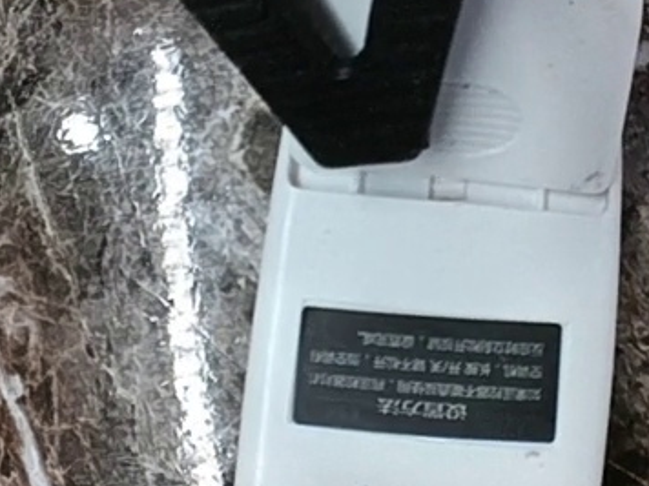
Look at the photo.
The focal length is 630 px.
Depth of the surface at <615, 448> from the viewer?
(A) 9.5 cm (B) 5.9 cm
A
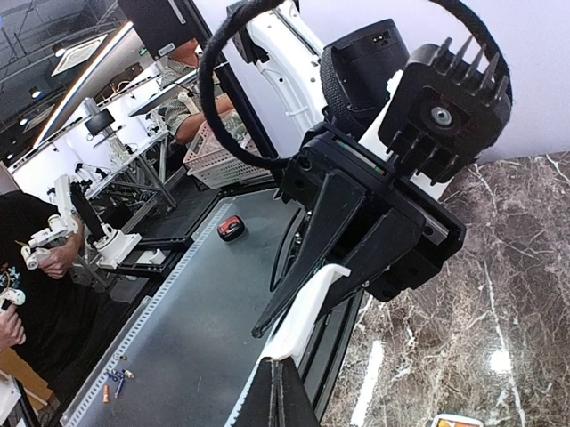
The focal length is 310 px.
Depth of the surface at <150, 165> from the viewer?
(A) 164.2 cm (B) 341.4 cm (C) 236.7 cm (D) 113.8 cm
B
